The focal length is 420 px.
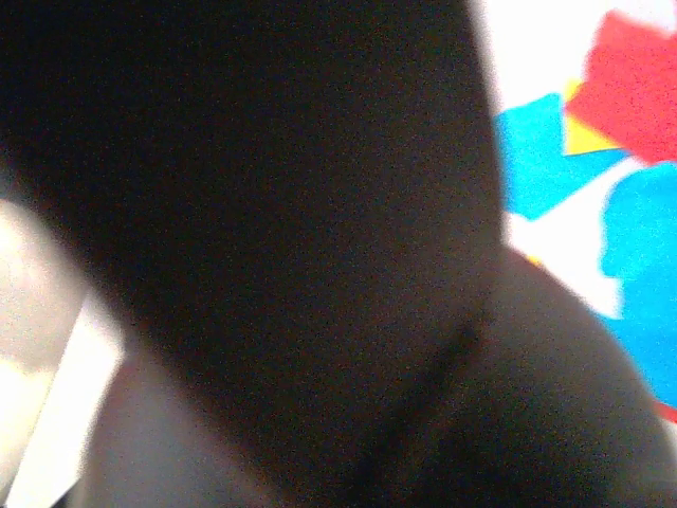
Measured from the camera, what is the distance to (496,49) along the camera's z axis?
24.3 centimetres

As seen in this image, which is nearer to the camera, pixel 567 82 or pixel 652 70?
pixel 652 70

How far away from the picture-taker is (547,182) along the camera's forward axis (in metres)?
0.198

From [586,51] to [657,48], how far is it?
29mm

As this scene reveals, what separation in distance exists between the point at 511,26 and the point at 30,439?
743 millimetres

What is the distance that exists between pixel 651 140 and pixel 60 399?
62.8 centimetres

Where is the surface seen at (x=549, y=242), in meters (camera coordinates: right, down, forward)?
(0.098, -0.005, 0.189)

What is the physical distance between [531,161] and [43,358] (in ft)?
2.221

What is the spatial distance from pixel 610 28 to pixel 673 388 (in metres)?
0.168

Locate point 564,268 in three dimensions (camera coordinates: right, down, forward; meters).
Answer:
(0.100, 0.006, 0.182)

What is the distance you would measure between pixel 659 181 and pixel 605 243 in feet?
0.104

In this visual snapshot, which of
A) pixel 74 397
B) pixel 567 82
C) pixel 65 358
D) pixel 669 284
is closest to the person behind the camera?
pixel 669 284

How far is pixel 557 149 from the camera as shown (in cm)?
20.0

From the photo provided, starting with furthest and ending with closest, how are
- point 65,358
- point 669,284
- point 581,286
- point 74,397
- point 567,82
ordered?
point 65,358
point 74,397
point 567,82
point 581,286
point 669,284

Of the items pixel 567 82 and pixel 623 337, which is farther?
pixel 567 82

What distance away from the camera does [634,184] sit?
0.568 ft

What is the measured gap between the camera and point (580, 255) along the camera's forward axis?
0.179m

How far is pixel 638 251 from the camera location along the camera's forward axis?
165 millimetres

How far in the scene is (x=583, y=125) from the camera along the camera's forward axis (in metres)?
0.195

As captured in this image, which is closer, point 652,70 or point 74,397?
point 652,70

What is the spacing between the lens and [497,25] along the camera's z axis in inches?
9.74

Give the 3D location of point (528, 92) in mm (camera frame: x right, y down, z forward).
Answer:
(102, -86, 220)

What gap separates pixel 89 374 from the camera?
48.0 cm
